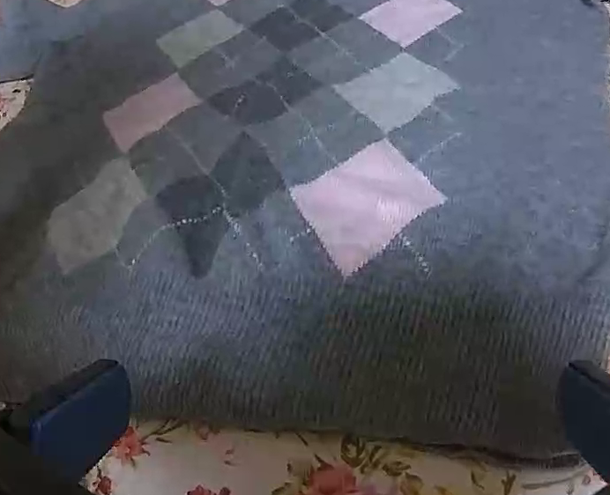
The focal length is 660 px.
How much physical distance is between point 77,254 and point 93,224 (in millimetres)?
19

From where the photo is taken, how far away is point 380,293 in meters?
0.224

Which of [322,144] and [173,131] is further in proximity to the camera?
[173,131]

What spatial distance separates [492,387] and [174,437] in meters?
0.101

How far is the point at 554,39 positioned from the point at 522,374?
0.234m

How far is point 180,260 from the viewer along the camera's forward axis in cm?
25.0

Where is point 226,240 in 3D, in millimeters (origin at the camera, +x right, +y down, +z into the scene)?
(-30, -2, 252)

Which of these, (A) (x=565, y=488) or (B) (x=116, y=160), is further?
(B) (x=116, y=160)

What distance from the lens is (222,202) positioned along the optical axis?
0.881ft

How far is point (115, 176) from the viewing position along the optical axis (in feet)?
1.024

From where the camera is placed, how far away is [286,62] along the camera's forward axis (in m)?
0.372

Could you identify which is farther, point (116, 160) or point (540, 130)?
point (116, 160)

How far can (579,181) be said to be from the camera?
0.250 meters

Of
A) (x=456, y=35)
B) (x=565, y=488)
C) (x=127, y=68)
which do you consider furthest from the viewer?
(x=127, y=68)

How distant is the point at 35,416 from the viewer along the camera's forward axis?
0.096 m

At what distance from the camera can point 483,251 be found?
231mm

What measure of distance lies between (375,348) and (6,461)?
0.477 ft

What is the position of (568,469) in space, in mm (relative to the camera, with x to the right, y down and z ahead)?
(74, 64, 170)

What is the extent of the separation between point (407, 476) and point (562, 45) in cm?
26.7

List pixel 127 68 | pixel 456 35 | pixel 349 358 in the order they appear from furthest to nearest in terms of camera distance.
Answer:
pixel 127 68 → pixel 456 35 → pixel 349 358

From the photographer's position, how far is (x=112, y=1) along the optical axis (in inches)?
20.08

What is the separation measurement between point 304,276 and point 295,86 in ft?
0.481

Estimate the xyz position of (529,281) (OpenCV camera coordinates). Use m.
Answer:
(0.076, 0.012, 0.216)
